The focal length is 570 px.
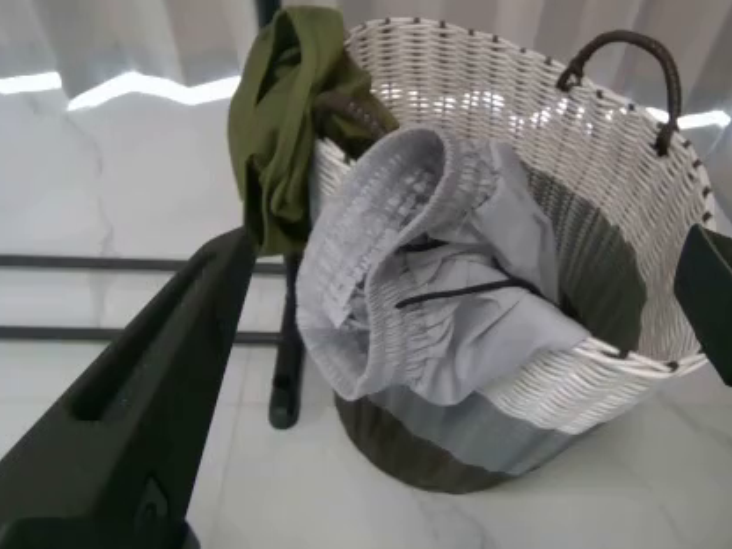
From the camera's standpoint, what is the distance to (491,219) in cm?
35.2

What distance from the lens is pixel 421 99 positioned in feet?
2.33

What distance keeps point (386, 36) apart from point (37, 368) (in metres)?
0.67

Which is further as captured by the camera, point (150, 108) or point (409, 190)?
point (150, 108)

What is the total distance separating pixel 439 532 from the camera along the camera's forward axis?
70.8cm

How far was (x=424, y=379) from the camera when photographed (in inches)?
16.39

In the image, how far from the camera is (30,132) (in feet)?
3.98

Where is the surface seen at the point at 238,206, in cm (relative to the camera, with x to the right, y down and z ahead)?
(-23.4, -12.7, 107.8)

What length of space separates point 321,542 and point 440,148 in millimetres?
551

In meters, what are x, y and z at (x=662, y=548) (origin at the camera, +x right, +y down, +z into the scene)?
(0.379, 0.351, 0.693)

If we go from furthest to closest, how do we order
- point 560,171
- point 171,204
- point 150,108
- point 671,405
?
point 150,108, point 171,204, point 671,405, point 560,171

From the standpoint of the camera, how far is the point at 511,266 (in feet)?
1.23

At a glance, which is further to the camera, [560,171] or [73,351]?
[73,351]

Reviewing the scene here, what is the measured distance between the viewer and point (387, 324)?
1.259ft

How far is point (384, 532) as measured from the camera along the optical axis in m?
0.71

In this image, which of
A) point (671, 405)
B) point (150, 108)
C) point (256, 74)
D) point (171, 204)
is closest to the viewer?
point (256, 74)

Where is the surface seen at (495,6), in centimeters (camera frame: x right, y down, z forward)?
(27.7, -57.7, 117.3)

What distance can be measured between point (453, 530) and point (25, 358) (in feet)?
2.12

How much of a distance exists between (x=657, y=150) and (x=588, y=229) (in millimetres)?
143

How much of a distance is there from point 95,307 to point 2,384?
0.523 ft

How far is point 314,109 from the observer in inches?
17.42

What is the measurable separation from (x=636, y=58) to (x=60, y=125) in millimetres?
1256

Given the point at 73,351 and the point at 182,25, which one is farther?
the point at 182,25
